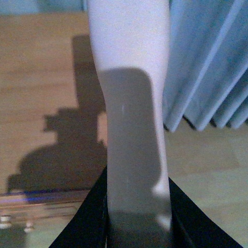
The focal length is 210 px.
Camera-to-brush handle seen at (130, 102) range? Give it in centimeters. Close to 8.2 centimetres.
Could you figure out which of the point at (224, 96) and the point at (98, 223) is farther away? I'd go with the point at (224, 96).
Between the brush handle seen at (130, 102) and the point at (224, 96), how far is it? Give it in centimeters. My estimate is 70.3 centimetres.
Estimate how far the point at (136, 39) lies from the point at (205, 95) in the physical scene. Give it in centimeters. Roughly 72.7 centimetres in a straight line.
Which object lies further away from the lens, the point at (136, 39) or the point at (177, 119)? The point at (177, 119), I'd say.
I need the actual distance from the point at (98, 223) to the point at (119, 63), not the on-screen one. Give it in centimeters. That's roughly 6.2 centimetres.
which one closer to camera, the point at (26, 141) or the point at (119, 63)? The point at (119, 63) is closer to the camera.
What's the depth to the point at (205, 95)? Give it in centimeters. 75.3 centimetres or so.
